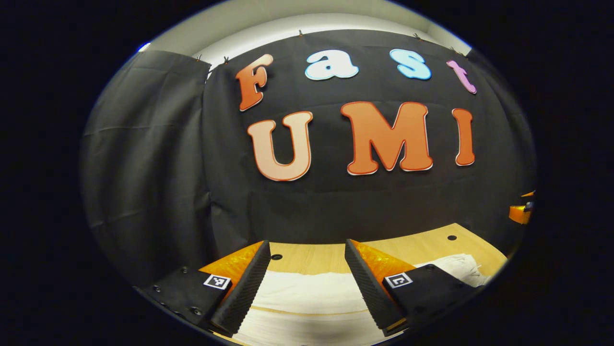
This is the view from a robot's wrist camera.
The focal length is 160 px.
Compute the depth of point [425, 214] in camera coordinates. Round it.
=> 56 cm
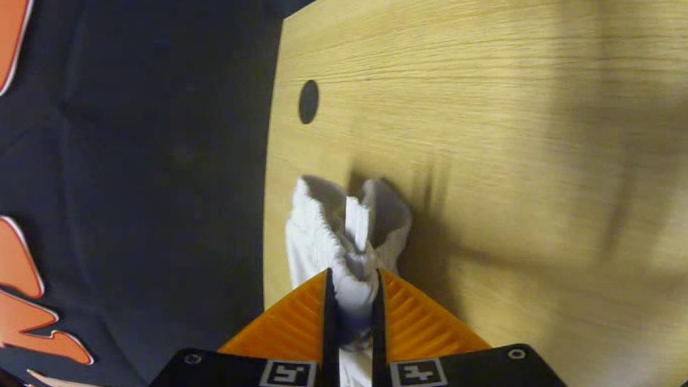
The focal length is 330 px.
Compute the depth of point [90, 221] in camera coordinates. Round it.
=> 32 cm
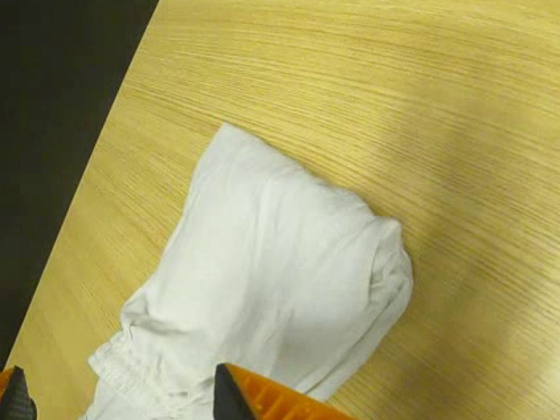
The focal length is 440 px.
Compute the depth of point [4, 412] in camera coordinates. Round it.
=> 9 cm
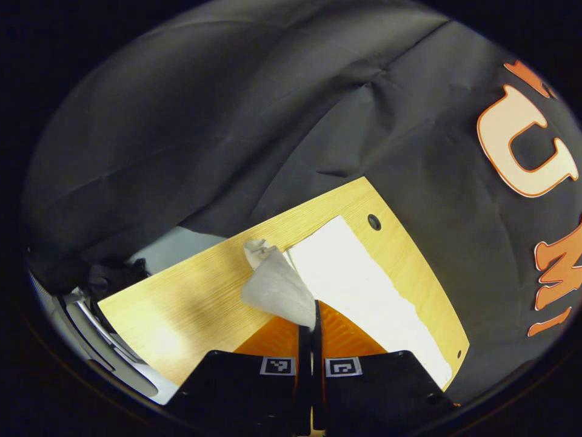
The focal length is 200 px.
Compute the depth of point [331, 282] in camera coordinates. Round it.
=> 35 cm
